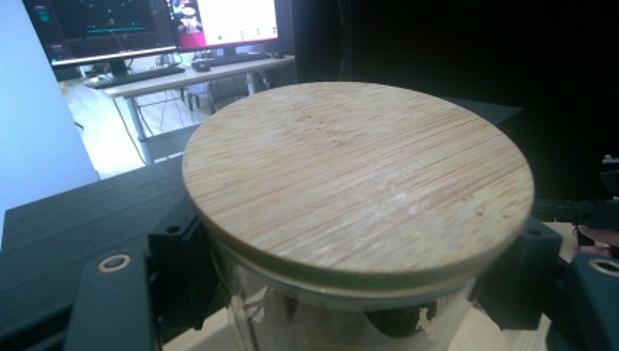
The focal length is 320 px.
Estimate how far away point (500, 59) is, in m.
0.938
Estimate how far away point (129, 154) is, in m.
2.681
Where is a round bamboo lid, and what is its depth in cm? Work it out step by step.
Pixel: (358, 182)
Edge pixels: (190, 196), (533, 196)
Size in the image = 533 − 190 = 343 px
Real size ≈ 6.8 cm
Depth = focal length × real size ÷ size in the image = 320 × 6.8 ÷ 343 = 6.3 cm
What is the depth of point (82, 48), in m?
1.443
